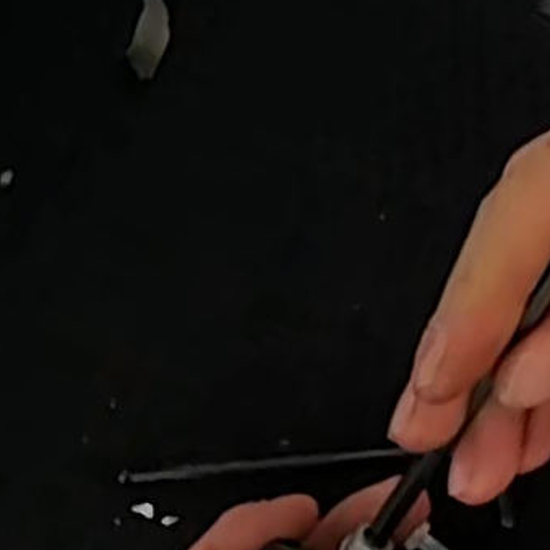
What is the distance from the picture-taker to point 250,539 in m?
0.24

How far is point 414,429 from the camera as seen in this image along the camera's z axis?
0.676 ft

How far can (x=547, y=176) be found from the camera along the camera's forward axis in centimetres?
18.8

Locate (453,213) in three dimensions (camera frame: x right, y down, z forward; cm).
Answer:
(5.3, -1.8, 31.6)

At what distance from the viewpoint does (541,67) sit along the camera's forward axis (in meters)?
0.33

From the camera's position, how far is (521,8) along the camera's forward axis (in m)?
0.34

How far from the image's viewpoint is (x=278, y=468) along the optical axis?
30.1cm

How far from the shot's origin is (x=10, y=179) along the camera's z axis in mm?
329

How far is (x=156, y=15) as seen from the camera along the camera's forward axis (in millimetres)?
338

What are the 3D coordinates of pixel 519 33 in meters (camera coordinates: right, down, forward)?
(0.076, -0.074, 0.333)

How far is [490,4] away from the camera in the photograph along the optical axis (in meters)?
0.34
